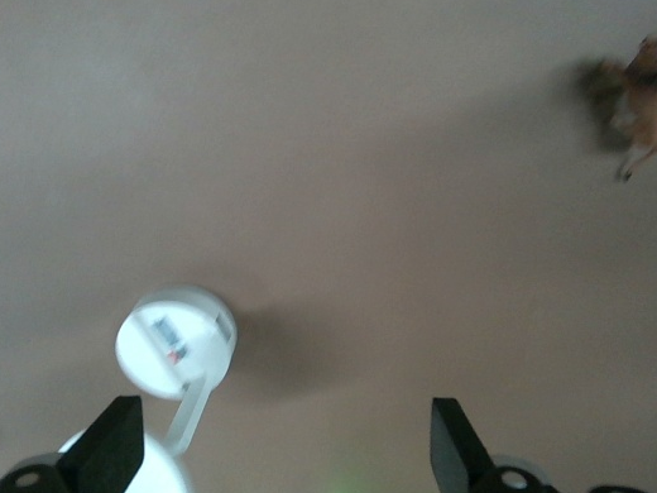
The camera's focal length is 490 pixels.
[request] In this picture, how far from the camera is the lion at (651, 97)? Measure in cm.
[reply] Around 37.9 cm
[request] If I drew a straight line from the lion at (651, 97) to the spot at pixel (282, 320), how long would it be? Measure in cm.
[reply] Around 38.5 cm
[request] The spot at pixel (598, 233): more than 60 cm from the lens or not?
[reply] No
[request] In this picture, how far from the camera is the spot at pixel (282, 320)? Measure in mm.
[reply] Around 525 mm
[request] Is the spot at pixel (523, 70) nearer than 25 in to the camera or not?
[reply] Yes
